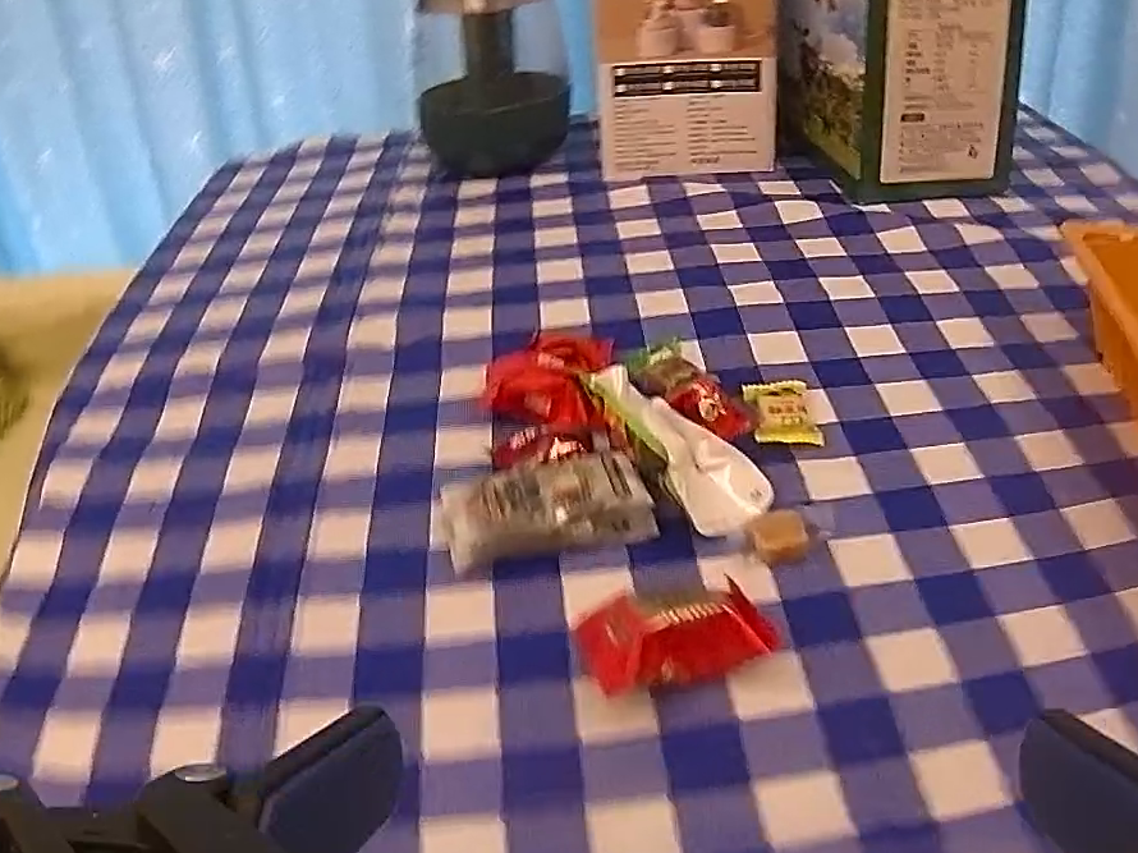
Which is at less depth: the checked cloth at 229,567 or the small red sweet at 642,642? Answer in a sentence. The nearer to the camera, of the checked cloth at 229,567 and the small red sweet at 642,642, is the small red sweet.
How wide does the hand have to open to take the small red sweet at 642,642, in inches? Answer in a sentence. To fit around the small red sweet at 642,642, the fingers should spread 1.3 inches.
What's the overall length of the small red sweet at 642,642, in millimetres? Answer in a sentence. Judging from the image, the small red sweet at 642,642 is about 70 millimetres long.
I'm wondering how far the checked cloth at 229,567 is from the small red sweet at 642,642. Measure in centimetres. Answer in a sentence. The direct distance between the small red sweet at 642,642 and the checked cloth at 229,567 works out to 20.0 centimetres.
